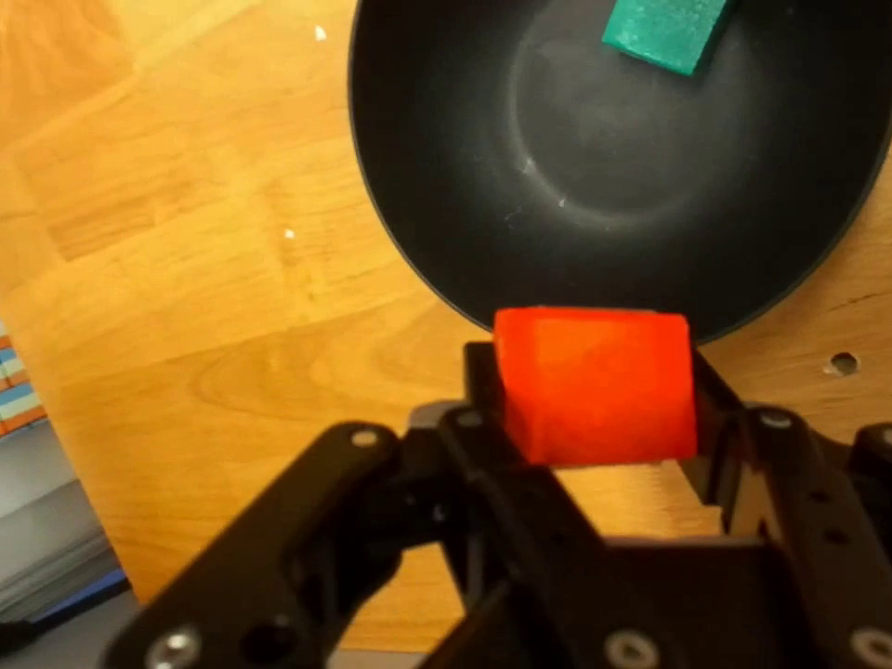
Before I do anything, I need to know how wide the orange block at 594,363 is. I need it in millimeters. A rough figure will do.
39 mm.
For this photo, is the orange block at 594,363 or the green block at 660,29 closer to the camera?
The orange block.
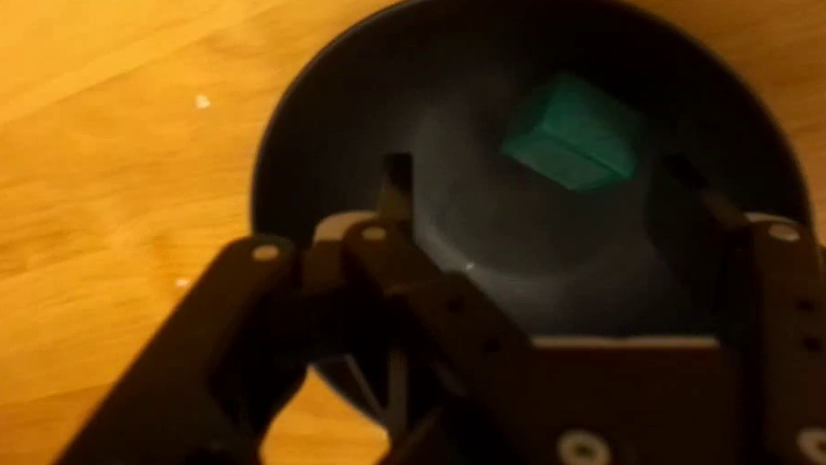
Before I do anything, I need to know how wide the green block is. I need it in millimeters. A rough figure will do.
42 mm.
